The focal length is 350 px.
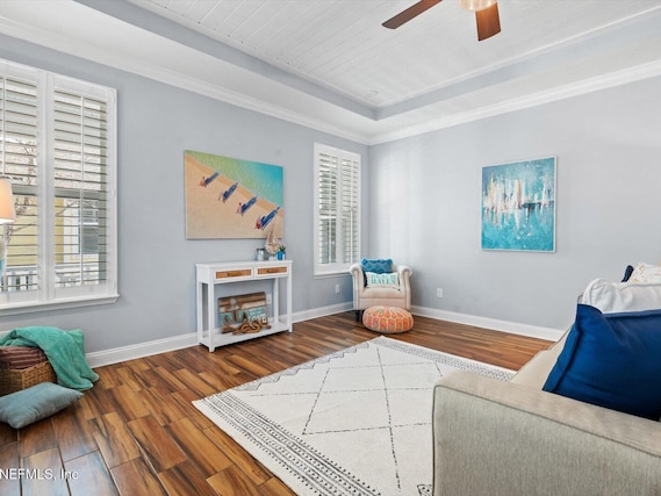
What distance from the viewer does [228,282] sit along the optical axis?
3698 millimetres

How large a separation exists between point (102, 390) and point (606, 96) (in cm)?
509

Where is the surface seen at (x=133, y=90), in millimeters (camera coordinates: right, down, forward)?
(-1767, -1413, 3072)

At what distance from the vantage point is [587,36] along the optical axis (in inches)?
119

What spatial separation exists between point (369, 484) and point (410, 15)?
2.65 metres

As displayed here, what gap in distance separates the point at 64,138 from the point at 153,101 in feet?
2.72

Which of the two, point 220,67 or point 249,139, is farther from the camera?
point 249,139

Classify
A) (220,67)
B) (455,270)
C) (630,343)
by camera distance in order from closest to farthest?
1. (630,343)
2. (220,67)
3. (455,270)

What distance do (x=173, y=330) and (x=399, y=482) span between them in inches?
103

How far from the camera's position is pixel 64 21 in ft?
8.10

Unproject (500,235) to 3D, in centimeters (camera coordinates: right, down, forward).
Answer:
(198, -15, 411)

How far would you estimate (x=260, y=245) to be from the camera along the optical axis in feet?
13.5

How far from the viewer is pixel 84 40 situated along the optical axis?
271 centimetres

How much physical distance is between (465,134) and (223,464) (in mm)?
4312

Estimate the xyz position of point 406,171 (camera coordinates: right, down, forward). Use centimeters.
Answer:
(108, -111, 503)

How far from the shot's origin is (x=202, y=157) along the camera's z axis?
3.53 m

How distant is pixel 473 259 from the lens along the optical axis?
437 centimetres

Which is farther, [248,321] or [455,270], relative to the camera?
[455,270]

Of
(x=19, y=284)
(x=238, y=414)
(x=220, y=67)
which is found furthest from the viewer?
(x=220, y=67)

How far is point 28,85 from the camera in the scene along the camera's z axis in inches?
101

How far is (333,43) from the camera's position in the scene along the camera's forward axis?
10.3ft

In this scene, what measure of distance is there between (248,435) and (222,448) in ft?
0.51
